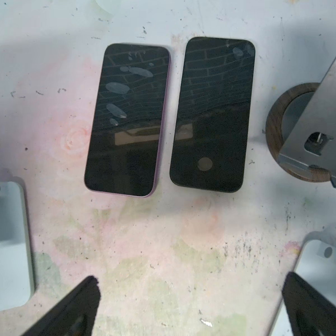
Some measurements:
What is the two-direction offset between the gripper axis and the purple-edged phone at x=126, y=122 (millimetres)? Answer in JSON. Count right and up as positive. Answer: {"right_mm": -60, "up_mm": 45}
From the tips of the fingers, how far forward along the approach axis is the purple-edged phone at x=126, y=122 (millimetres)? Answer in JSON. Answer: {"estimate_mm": 132}
